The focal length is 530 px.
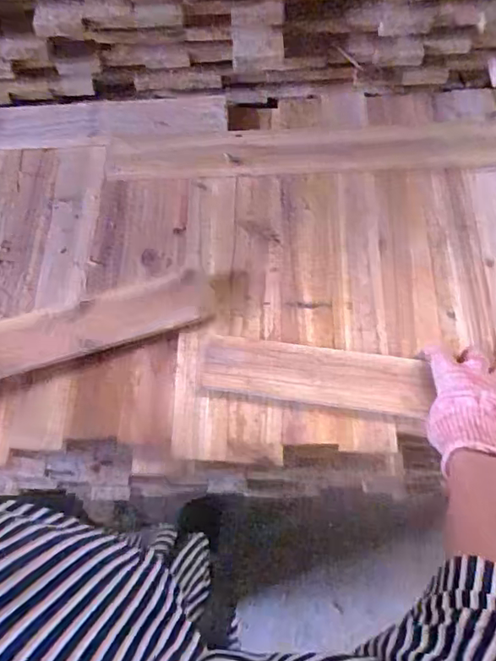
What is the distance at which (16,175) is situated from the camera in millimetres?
723

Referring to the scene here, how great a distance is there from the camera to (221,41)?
2.183 feet

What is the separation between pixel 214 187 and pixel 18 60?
0.332 metres

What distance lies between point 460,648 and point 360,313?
15.13 inches

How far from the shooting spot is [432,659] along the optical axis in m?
0.307

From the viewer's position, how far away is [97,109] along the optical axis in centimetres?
72.2

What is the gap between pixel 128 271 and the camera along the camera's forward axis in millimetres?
666

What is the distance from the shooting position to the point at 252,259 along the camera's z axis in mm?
667

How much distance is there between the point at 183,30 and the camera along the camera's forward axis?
0.657m

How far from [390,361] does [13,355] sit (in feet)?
1.392

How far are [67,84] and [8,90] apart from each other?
0.089m

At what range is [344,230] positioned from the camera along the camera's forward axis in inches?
26.45

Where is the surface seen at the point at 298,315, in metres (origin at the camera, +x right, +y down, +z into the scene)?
(0.060, -0.019, 0.645)

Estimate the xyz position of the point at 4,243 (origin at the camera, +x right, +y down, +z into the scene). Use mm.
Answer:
(-325, -117, 690)

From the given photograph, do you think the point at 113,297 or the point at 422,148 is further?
the point at 422,148

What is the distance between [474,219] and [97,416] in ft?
1.692

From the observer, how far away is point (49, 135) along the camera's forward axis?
0.725 m

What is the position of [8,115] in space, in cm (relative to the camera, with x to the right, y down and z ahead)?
(-35.2, -31.6, 74.3)

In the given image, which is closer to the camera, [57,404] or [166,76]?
[57,404]

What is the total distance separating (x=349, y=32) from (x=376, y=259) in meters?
0.297

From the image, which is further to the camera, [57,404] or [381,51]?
[381,51]
